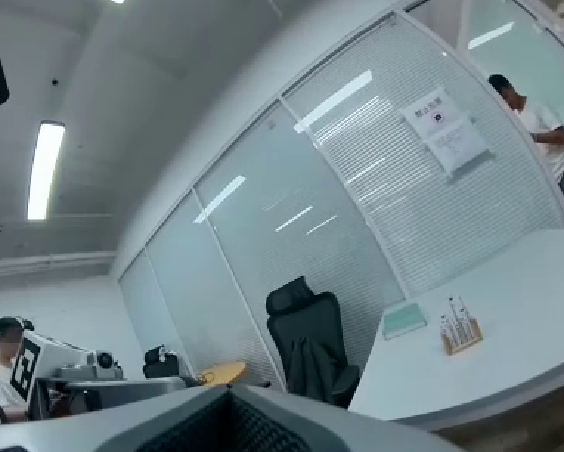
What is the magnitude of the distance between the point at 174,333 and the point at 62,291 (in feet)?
6.53

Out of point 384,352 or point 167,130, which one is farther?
point 167,130

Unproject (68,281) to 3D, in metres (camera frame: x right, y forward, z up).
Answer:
(-3.173, 2.335, -0.673)

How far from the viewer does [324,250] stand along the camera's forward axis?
4.896 ft

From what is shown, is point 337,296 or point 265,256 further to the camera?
point 265,256

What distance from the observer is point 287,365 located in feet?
3.99

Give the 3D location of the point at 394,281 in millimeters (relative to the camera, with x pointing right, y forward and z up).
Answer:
(683, 1278, -302)

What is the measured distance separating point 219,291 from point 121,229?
207.8cm

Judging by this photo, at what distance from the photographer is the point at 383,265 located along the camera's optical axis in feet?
4.33

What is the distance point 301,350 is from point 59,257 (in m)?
3.23

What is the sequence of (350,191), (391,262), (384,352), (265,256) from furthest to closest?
(265,256) > (350,191) > (391,262) > (384,352)

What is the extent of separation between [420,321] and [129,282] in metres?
3.37

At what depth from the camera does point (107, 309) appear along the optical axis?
8.257 ft

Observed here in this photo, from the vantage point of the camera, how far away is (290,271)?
158.7 cm

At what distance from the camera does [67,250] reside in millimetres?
2502

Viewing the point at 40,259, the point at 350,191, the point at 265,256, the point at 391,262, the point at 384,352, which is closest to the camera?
the point at 384,352

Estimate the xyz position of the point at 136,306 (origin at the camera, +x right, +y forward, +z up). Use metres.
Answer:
(-2.040, 2.559, -1.076)

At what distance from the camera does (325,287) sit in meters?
1.46

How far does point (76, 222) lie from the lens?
105.74 inches

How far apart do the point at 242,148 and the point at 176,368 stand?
2421 millimetres

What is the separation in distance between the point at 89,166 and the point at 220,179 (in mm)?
2078

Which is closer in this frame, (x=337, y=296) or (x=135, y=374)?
(x=337, y=296)

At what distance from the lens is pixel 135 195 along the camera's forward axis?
8.503ft
